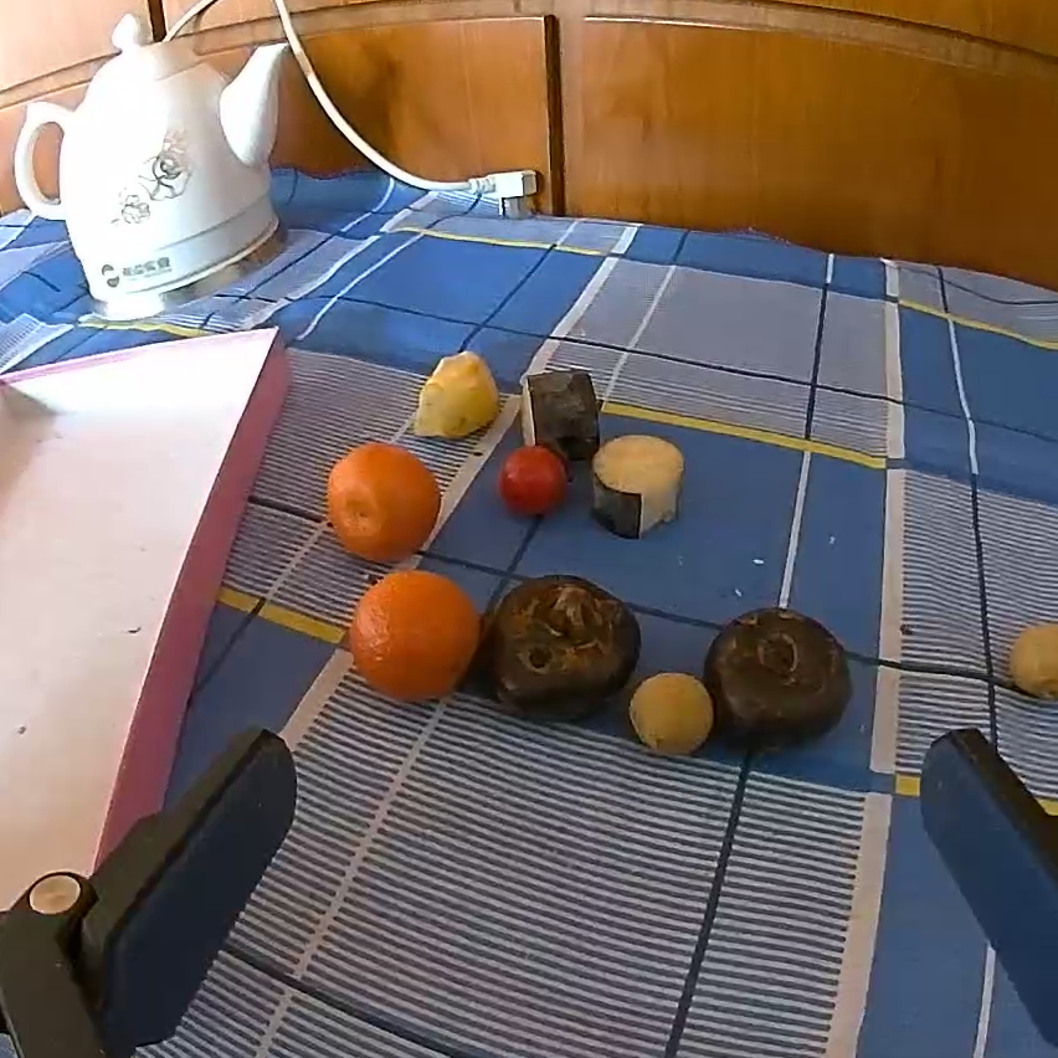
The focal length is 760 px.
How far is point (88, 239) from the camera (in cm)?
39.4
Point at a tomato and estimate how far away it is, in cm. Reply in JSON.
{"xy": [532, 481], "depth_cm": 28.4}
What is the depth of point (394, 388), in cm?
35.5
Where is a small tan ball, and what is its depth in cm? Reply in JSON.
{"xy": [671, 710], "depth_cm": 20.8}
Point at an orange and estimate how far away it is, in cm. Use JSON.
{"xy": [414, 636], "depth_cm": 21.1}
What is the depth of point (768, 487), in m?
0.308
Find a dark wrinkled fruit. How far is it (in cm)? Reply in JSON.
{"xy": [563, 642], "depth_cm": 22.1}
